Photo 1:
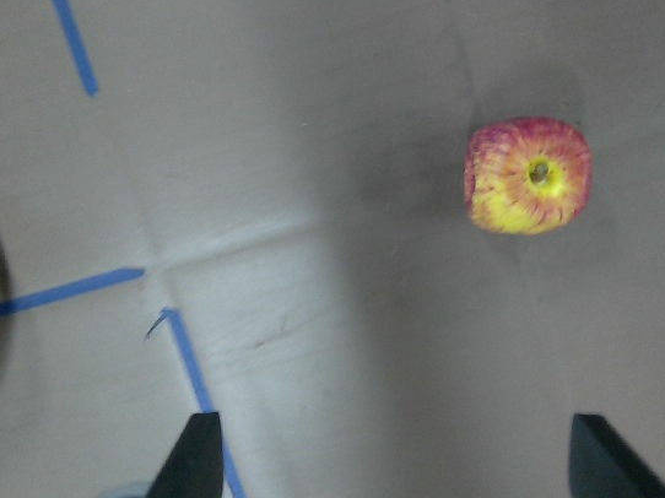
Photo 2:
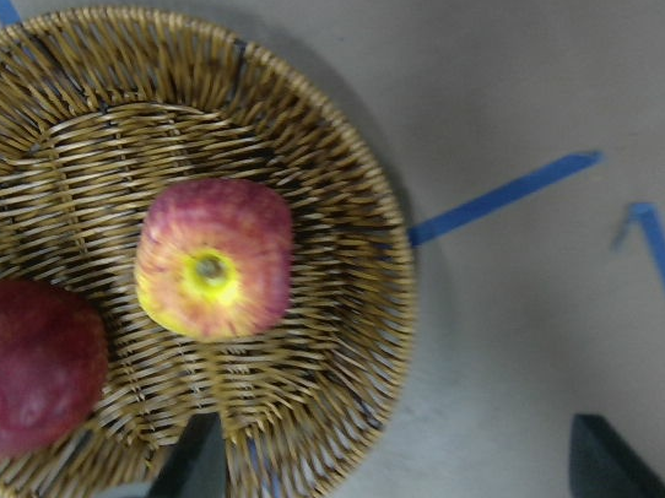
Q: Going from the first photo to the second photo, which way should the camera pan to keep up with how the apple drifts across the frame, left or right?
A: left
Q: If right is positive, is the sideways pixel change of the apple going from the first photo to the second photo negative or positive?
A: negative
